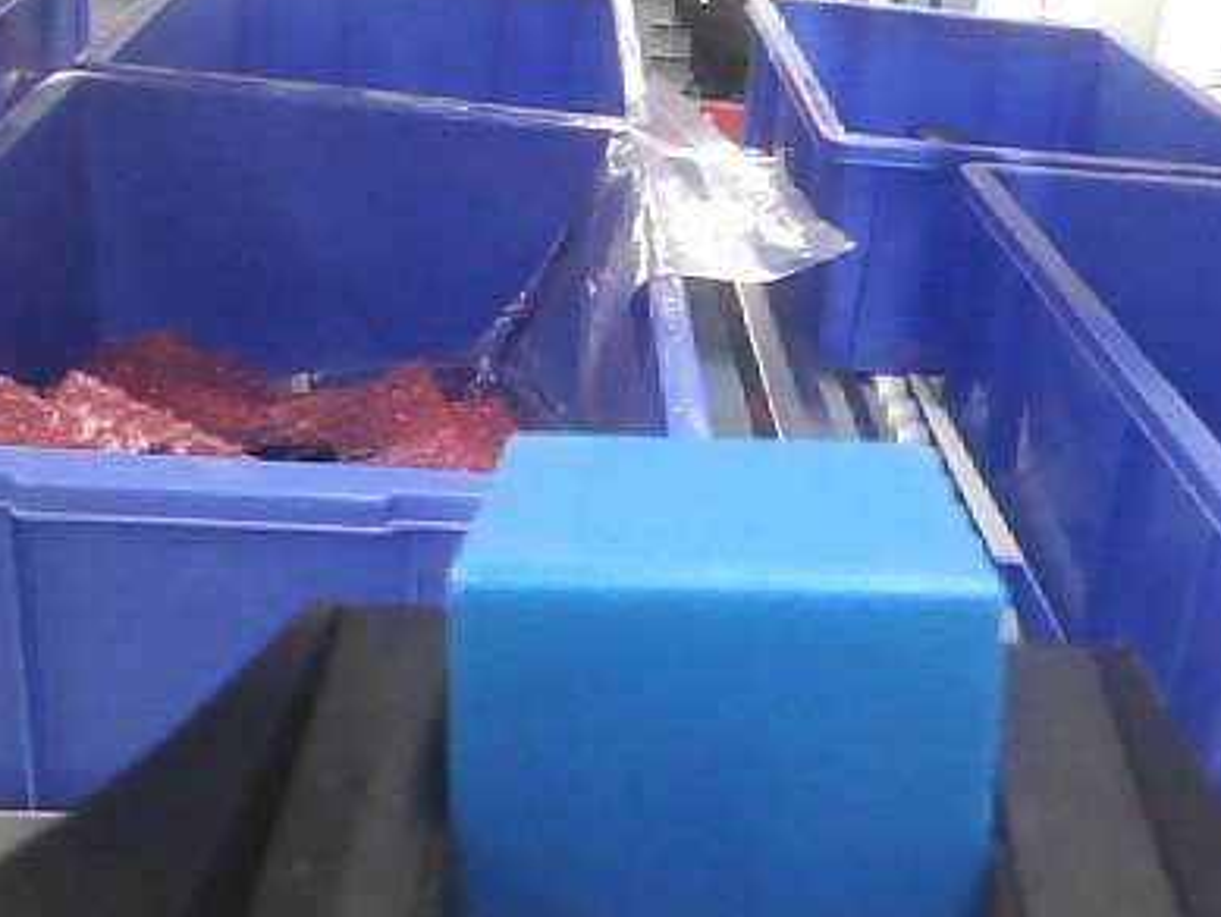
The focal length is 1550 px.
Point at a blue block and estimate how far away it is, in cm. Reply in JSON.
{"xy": [726, 720], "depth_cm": 9.2}
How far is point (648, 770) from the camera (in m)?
0.094
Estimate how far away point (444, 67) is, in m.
1.396
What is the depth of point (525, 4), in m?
1.404
